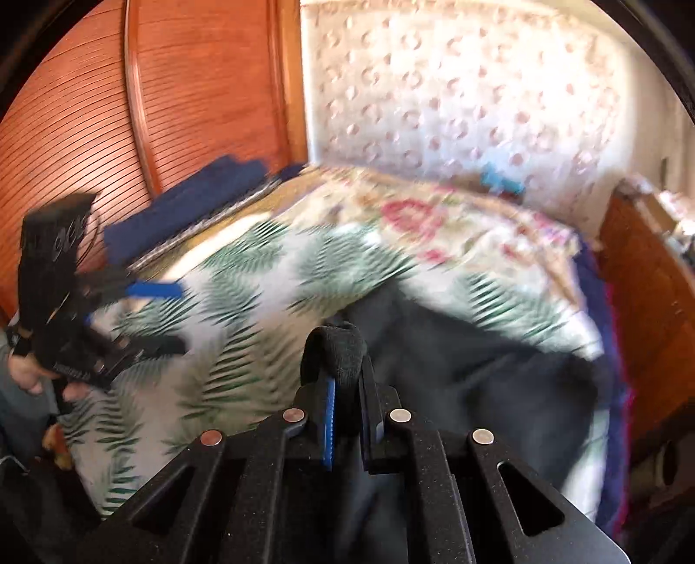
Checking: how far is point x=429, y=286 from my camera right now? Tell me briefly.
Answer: Close to 0.345 metres.
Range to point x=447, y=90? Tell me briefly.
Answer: About 1.252 metres.
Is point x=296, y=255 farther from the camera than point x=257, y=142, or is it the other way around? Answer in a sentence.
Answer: My answer is point x=257, y=142.
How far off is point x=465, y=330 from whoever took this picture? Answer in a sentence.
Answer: The camera is 0.287 metres from point x=465, y=330.
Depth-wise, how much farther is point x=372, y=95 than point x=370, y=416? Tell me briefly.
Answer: Around 1.415 metres deeper.
